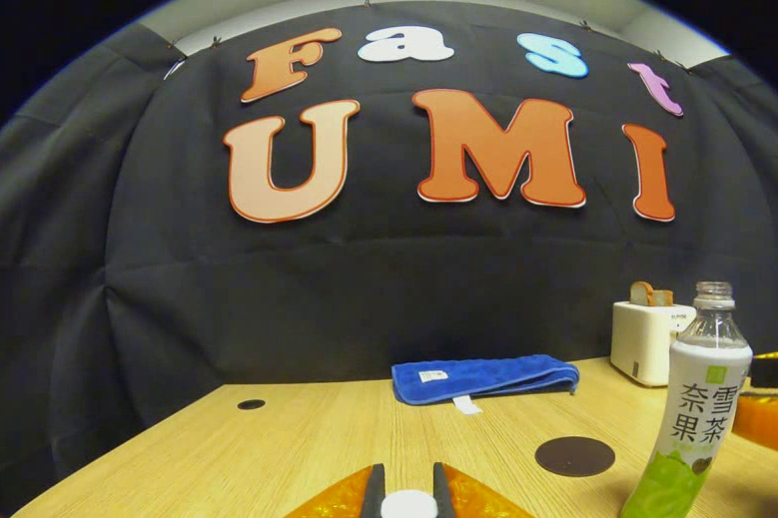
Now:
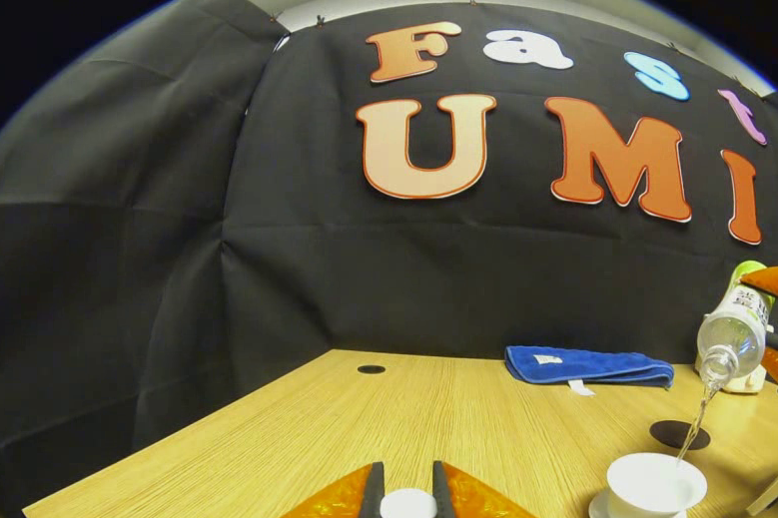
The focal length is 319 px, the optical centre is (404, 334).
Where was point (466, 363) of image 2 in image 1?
[351, 388]
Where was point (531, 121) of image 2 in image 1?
[397, 120]
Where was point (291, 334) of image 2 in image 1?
[182, 373]
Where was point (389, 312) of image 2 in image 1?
[268, 342]
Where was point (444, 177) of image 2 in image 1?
[306, 194]
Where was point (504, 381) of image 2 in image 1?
[383, 405]
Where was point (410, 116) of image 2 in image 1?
[274, 133]
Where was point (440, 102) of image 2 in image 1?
[303, 114]
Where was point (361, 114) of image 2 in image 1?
[228, 138]
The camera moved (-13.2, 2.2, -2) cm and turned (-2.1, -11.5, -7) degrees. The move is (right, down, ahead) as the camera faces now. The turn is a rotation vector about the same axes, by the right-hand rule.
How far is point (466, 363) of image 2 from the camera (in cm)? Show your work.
Same point in image 1: (351, 388)
Lens distortion: too large to triangulate
Depth by eye ≈ 70.8 cm
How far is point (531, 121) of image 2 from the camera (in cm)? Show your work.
Same point in image 1: (397, 120)
Lens distortion: too large to triangulate
Depth by eye ≈ 52.6 cm
